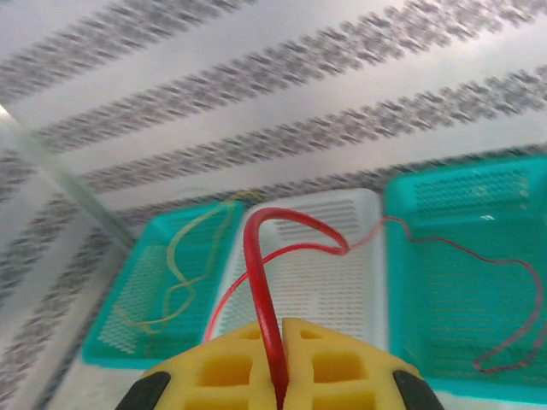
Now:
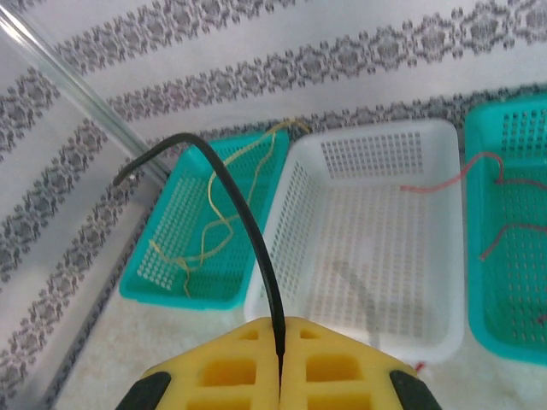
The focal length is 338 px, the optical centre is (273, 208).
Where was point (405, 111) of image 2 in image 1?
[339, 182]
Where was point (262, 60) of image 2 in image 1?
[218, 143]
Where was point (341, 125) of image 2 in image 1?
[288, 195]
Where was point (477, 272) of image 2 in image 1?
[395, 315]
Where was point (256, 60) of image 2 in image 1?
[213, 142]
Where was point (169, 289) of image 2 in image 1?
[132, 353]
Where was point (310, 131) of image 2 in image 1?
[262, 200]
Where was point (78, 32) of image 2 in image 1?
[56, 121]
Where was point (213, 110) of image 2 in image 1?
[177, 183]
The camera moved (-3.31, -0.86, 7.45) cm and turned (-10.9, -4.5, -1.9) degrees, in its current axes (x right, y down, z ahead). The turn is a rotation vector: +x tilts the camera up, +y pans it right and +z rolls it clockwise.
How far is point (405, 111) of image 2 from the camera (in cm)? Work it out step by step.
Same point in image 1: (339, 182)
Lens distortion: small
Corrected for the turn = (339, 182) rotated by (10.9, 4.5, 1.9) degrees = (372, 117)
Parallax in x = 372 - 405 = -33 px
Pixels from centre = 372 - 273 = 99 px
Depth = (focal length × move right - pixels from centre × move ahead) / parallax = (338 × (-3.31) - 99 × 7.45) / (-33) = (-1118.78 - 737.55) / (-33) = -1856.33 / (-33) = 56.3 cm
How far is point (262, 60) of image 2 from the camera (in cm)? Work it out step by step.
Same point in image 1: (218, 143)
Lens distortion: small
Corrected for the turn = (218, 143) rotated by (10.9, 4.5, 1.9) degrees = (246, 72)
Parallax in x = 246 - 262 = -16 px
Pixels from centre = 246 - 273 = -27 px
Depth = (focal length × move right - pixels from centre × move ahead) / parallax = (338 × (-3.31) - (-27) × 7.45) / (-16) = (-1118.78 - (-201.15)) / (-16) = -917.63 / (-16) = 57.4 cm
